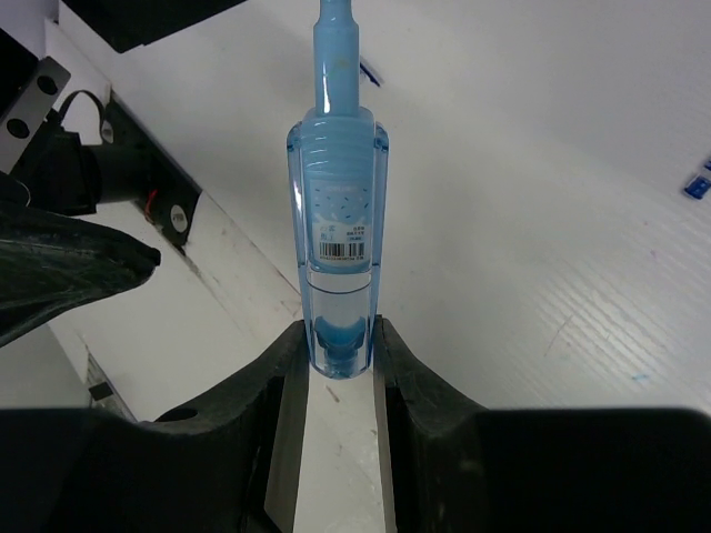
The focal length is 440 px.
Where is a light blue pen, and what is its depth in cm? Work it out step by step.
Pixel: (337, 149)
Edge pixels: (291, 189), (384, 189)
Size in the image = 384 - 291 = 93 px
Real size ≈ 2.6 cm
Depth = focal length · real size / size in the image = 440 · 2.6 / 93 = 12.3 cm
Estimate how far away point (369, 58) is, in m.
0.284
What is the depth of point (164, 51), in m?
0.429
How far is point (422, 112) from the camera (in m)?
0.269
